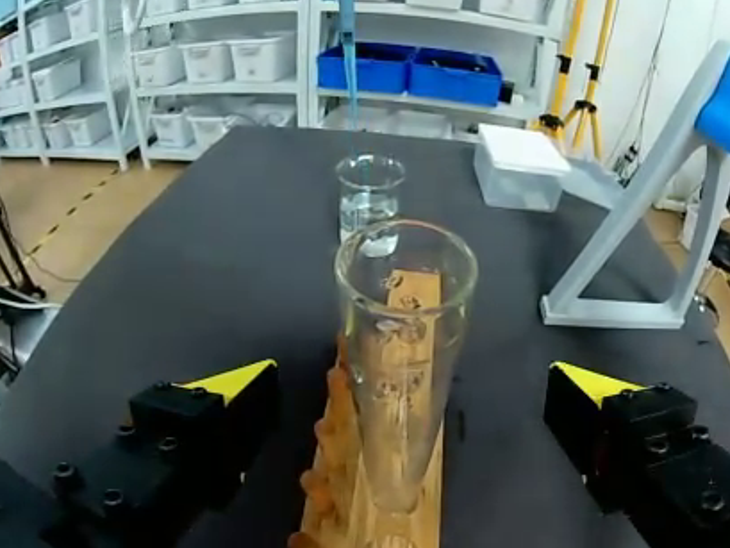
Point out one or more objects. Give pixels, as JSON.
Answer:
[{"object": "glass test tube", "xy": [404, 336]}]

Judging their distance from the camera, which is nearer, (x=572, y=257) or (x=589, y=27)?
(x=572, y=257)

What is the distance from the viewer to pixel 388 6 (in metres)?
1.32

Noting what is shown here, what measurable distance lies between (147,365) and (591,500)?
0.35 m

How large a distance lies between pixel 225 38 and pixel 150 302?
7.649ft

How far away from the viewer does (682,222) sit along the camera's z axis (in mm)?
1846

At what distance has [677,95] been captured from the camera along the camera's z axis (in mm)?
1632

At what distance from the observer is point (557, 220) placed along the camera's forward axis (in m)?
0.43

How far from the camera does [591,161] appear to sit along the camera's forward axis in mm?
505

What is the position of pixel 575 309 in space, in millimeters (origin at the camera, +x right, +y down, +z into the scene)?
(188, 36, 301)

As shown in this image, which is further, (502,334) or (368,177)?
(368,177)

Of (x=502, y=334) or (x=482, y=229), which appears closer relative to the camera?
(x=502, y=334)

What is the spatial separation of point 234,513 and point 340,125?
193.3 cm

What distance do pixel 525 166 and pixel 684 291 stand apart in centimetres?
23.7

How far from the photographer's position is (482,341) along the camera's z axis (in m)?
0.30

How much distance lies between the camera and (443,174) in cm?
51.1

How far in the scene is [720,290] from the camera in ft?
4.51

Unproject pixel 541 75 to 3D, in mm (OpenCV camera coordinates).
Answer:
(975, -1111, 1738)
